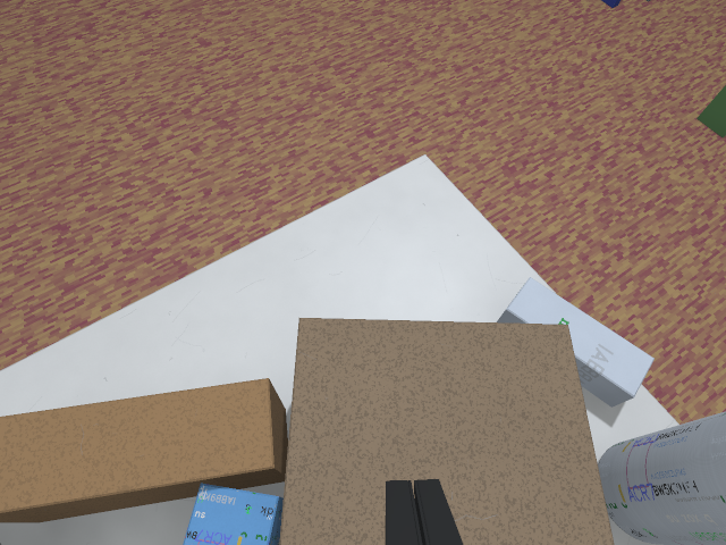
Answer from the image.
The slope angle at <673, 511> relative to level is 90°.
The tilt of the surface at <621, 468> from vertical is 0°.
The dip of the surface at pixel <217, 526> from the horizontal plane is 0°.
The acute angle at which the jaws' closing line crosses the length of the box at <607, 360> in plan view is 41°.
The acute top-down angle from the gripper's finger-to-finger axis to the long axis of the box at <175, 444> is 7°.
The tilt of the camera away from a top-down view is 28°.
